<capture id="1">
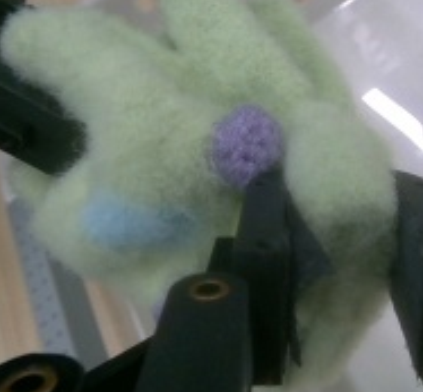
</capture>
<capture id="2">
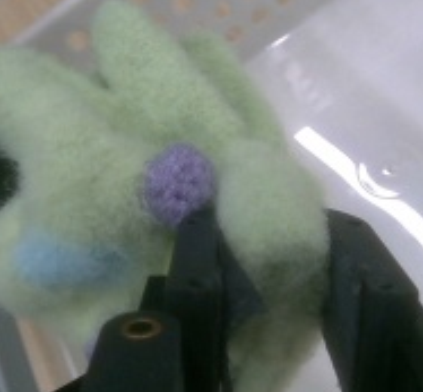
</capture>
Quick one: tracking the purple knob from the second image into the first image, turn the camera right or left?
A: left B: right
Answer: B
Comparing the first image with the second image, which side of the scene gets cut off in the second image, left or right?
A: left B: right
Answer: A
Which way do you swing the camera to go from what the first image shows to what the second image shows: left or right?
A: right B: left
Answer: A
